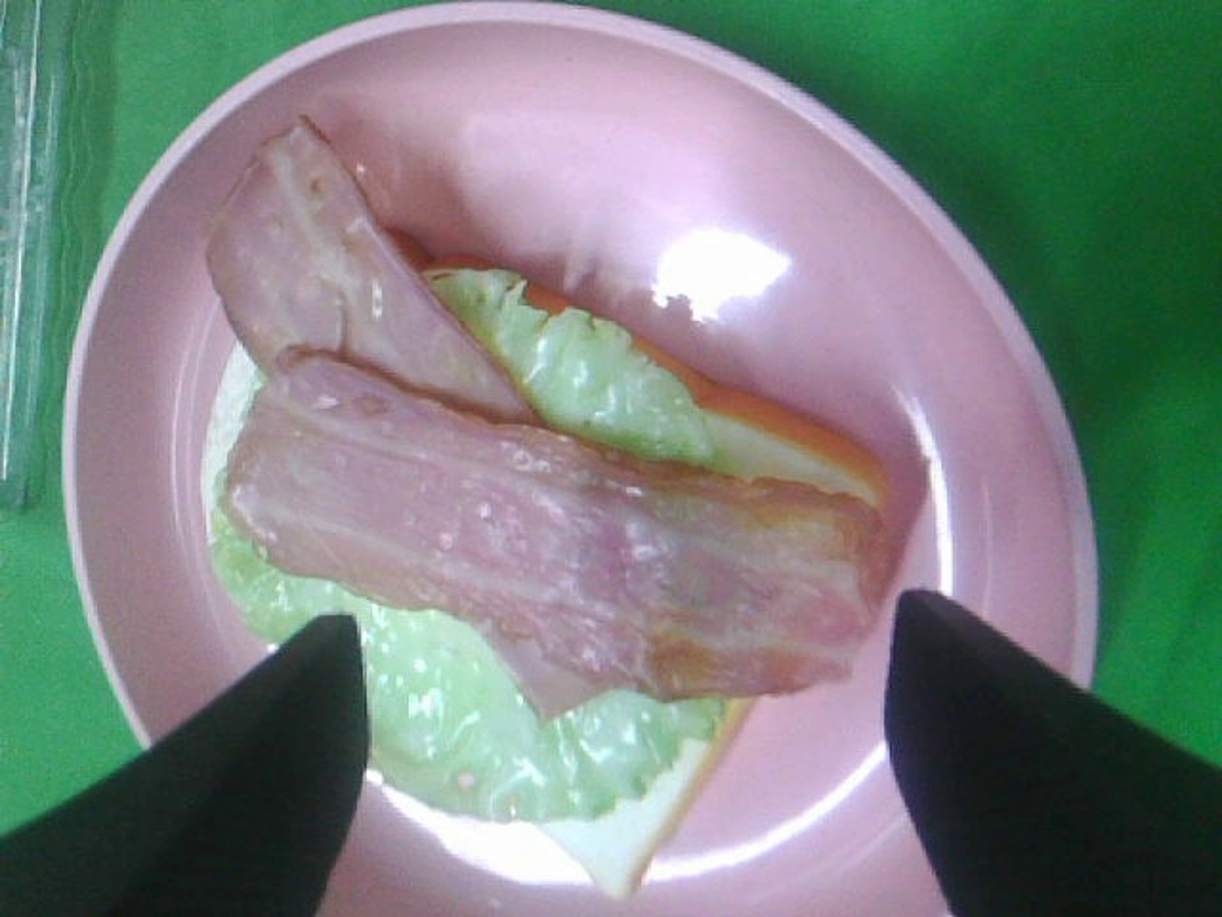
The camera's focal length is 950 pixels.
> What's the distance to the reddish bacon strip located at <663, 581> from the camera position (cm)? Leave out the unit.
17.6
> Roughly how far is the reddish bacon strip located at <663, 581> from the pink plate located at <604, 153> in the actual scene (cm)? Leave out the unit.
8.2
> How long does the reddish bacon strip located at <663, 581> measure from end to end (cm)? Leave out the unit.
13.0
